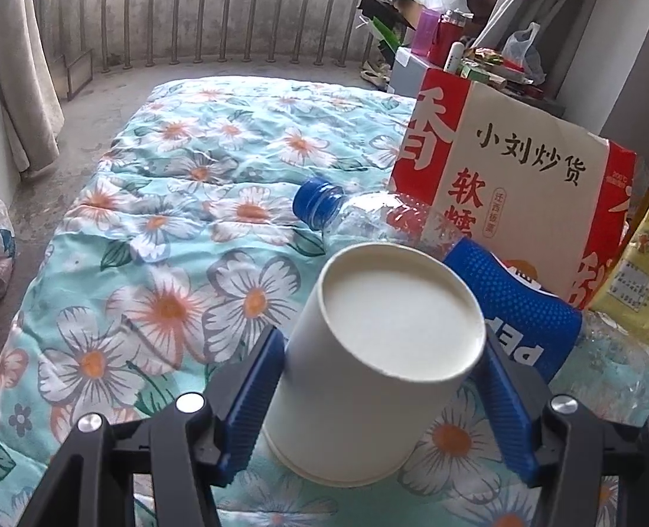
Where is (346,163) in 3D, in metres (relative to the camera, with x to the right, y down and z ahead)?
(0.018, -0.088, 0.312)

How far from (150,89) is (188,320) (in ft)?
5.813

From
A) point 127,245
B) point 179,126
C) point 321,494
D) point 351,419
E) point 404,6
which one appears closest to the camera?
point 351,419

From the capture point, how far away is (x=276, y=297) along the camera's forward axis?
0.202 meters

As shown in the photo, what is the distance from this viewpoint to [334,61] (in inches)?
79.00

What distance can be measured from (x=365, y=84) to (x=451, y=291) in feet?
6.526

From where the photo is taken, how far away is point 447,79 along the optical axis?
0.655 ft

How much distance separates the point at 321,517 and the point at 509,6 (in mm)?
1468

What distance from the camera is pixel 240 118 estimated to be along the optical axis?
1.127 feet

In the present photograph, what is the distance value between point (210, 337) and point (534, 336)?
6.26 inches

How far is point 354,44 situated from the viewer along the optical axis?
1934 mm

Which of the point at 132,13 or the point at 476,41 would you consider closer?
the point at 476,41

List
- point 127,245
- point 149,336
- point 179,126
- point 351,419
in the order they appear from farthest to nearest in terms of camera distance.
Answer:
point 179,126 > point 127,245 > point 149,336 > point 351,419

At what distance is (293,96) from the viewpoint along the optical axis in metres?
0.402

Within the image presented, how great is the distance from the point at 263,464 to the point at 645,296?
225 millimetres

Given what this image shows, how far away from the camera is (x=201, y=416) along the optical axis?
7.4 cm

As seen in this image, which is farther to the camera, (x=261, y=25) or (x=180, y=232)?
(x=261, y=25)

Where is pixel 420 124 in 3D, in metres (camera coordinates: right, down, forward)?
(0.058, -0.086, 0.209)

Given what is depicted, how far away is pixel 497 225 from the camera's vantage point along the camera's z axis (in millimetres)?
213

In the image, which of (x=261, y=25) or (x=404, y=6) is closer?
(x=404, y=6)

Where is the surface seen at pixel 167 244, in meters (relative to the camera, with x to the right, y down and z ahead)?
(-0.100, -0.011, 0.216)

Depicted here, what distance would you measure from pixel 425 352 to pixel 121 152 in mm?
316

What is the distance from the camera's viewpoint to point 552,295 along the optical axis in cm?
15.7
